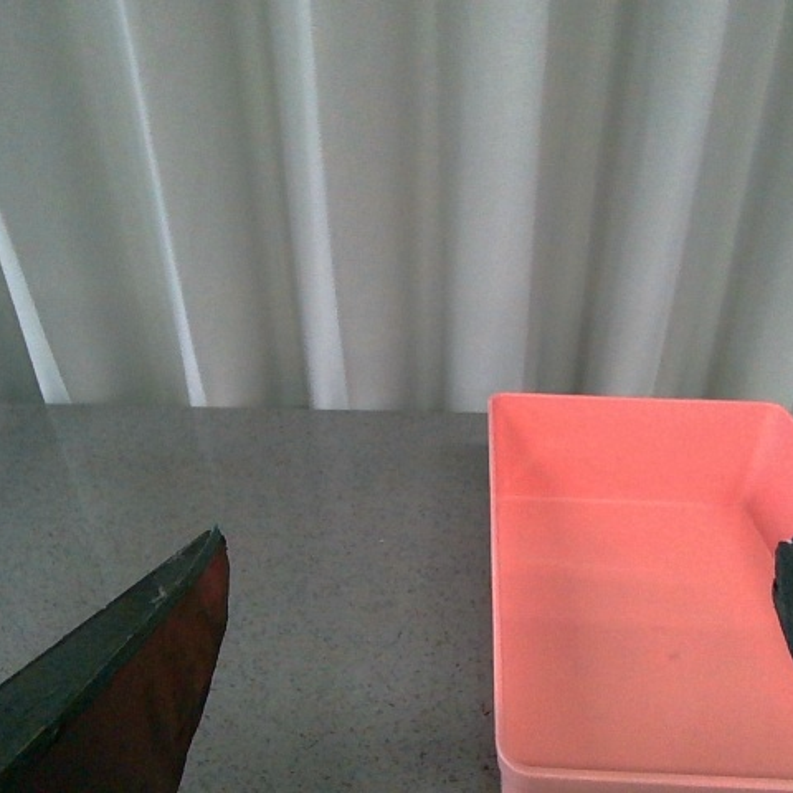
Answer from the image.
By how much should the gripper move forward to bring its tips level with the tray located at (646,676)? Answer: 207 mm
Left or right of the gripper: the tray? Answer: right
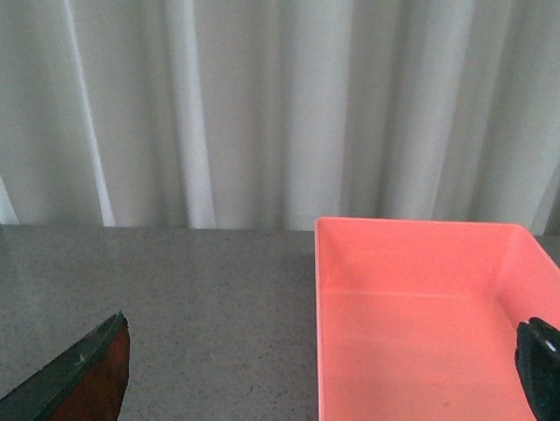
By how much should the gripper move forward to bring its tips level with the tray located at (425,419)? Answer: 205 mm
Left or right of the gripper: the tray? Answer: right
